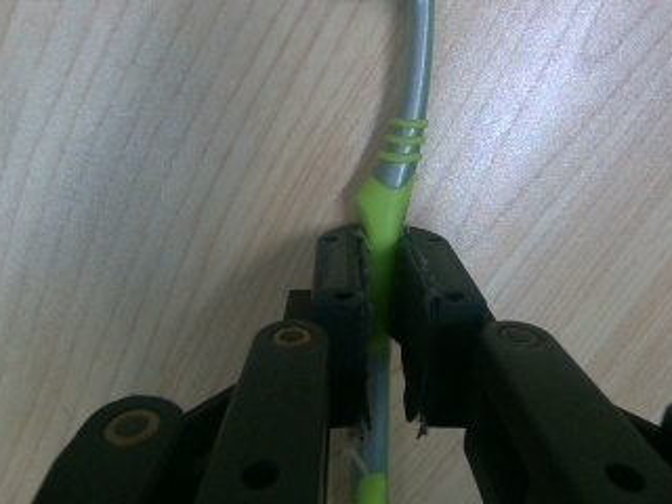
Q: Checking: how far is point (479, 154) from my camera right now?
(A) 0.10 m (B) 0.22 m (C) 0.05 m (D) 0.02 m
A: (A)
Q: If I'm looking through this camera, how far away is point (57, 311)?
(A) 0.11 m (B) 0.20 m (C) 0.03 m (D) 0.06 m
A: (A)
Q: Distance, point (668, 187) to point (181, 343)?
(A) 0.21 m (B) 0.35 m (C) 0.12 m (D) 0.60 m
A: (C)
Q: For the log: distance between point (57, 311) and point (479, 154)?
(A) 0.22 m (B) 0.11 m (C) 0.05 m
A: (B)
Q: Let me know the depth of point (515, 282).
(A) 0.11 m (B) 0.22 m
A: (A)
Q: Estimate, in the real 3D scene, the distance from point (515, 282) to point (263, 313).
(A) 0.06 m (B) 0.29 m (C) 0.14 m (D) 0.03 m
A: (A)
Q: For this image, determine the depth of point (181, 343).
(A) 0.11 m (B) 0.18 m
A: (A)
